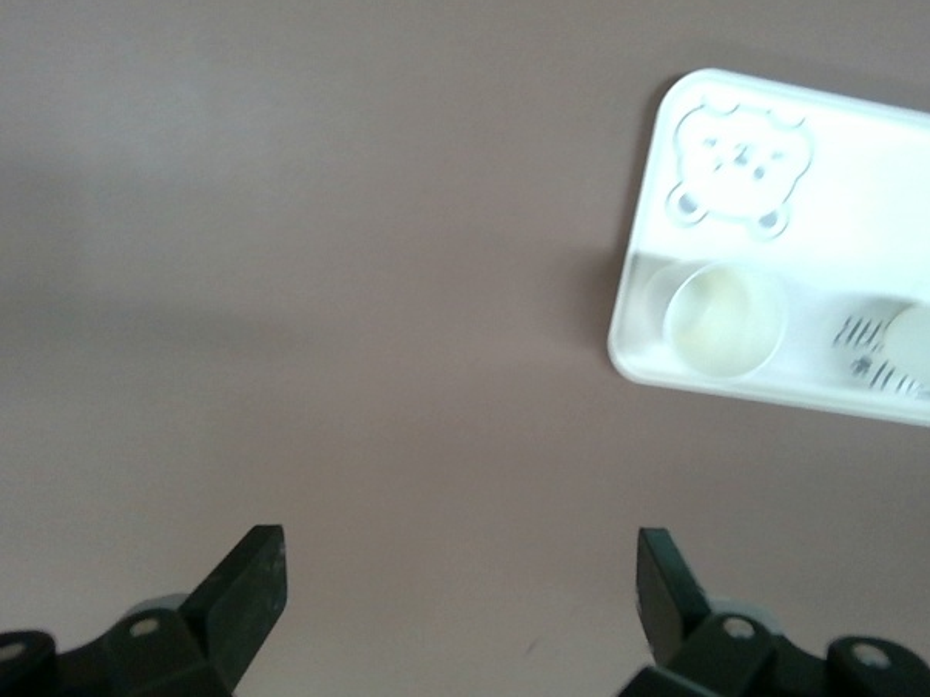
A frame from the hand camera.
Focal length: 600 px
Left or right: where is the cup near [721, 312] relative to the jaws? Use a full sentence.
Relative to the end effector, the cup near [721, 312] falls on the right.
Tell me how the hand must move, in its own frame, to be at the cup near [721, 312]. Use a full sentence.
In gripper coordinates, the offset from the fingertips to the cup near [721, 312] is 17.5 cm to the right, 5.3 cm up and 28.4 cm forward.
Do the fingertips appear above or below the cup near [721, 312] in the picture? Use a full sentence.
The fingertips appear below the cup near [721, 312] in the picture.
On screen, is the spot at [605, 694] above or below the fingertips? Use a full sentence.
The spot at [605, 694] appears below the fingertips in the camera image.
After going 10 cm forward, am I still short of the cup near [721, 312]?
yes
